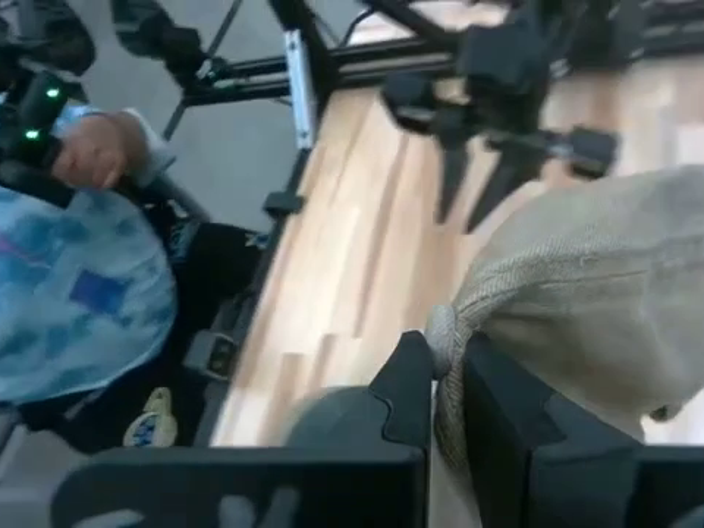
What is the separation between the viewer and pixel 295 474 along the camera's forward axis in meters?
0.036

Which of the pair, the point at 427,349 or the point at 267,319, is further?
the point at 267,319

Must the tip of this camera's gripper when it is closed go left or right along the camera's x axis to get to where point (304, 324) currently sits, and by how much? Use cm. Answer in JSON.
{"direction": "left", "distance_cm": 7.5}

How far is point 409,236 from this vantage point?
0.550m

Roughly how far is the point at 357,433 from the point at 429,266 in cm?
46.9

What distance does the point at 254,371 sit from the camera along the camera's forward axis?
1.788 ft

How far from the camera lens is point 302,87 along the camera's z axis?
0.667 metres

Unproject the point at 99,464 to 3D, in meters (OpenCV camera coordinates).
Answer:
(-0.019, 0.015, 0.038)

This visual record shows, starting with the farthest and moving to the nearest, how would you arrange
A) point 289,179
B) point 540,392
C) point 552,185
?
1. point 289,179
2. point 552,185
3. point 540,392

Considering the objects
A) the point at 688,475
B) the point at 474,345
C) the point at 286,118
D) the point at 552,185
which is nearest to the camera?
the point at 688,475

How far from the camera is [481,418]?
77mm

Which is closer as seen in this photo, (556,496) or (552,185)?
(556,496)

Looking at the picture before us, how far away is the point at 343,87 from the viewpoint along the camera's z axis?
720 millimetres

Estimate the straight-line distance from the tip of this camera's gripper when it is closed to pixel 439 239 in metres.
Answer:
0.435

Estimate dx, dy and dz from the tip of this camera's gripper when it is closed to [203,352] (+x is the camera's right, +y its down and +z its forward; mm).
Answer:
(-177, 74, 410)

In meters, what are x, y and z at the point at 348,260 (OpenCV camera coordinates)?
(-0.003, -0.004, 0.568)

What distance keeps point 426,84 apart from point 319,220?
11.10 inches

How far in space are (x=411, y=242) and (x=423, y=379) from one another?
0.473 metres

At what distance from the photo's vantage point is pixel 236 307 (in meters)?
0.579

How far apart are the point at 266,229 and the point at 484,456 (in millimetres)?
639

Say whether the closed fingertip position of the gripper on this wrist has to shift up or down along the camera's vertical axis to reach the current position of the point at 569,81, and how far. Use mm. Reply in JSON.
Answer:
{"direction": "up", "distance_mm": 246}

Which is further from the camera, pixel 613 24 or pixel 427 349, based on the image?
pixel 613 24

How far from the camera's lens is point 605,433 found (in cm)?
5.9

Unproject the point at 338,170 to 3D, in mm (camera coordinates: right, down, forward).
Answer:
(-17, -125, 645)

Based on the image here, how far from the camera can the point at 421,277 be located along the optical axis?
0.519 meters

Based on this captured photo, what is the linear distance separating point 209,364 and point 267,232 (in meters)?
0.226

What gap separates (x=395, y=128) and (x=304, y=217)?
17.2 cm
